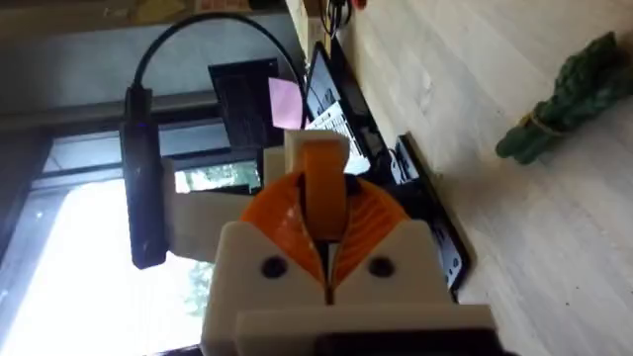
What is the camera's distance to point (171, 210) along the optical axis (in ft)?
1.04

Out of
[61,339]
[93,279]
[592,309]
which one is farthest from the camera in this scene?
[93,279]

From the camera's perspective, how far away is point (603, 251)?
222 millimetres

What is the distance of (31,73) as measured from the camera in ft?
9.65

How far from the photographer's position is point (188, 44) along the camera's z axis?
3.09m

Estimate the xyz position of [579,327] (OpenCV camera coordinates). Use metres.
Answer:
(0.178, 0.107, 0.249)

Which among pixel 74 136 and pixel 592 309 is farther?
pixel 74 136

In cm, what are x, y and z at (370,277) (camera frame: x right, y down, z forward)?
(1.8, 3.8, 13.3)

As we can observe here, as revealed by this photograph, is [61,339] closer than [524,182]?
No

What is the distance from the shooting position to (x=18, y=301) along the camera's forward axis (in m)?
2.40

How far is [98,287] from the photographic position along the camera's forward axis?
253.2 centimetres

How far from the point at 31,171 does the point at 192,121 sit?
1354mm

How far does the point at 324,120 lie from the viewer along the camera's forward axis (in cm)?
89.8

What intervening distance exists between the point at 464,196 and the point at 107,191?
3337 mm

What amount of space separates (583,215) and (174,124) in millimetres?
3429

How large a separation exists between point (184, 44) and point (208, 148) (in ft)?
3.04

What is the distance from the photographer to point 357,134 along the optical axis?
2.325 feet
